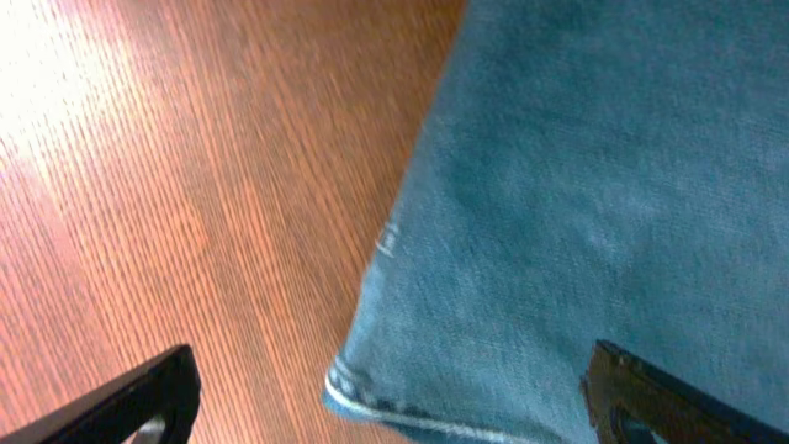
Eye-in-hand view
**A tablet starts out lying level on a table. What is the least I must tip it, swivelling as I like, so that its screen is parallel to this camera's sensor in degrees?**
8

